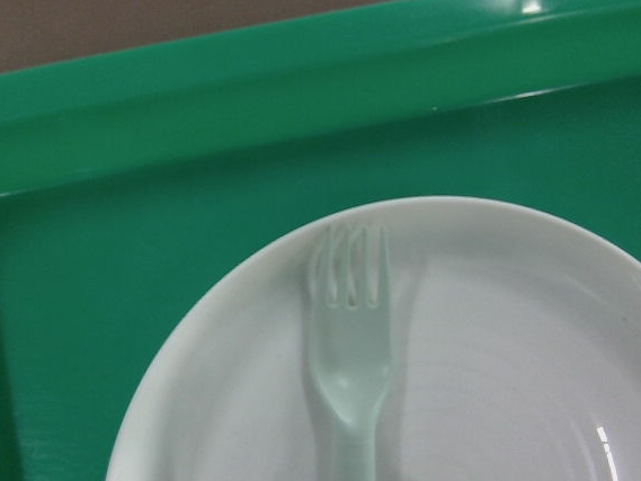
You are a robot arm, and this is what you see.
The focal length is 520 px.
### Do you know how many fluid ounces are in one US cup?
8 fluid ounces

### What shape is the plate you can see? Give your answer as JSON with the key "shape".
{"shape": "round"}

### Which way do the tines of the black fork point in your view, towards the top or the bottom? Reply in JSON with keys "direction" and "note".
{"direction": "top", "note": "The fork is pale green, not black."}

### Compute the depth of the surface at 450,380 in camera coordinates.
around 6.2 inches

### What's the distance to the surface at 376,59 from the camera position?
around 5.6 inches

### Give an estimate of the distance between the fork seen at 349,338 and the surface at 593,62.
around 4.5 inches

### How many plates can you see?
Just one

